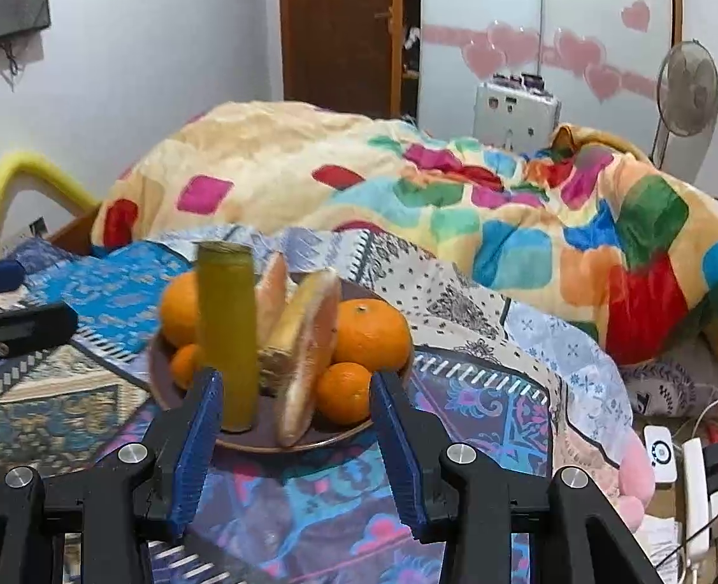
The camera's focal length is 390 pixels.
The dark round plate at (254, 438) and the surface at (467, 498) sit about 0.179 m from each other.
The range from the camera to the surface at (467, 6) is 1.527 m.
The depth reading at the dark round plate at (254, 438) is 0.218 m.
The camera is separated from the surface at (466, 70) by 1.722 m.
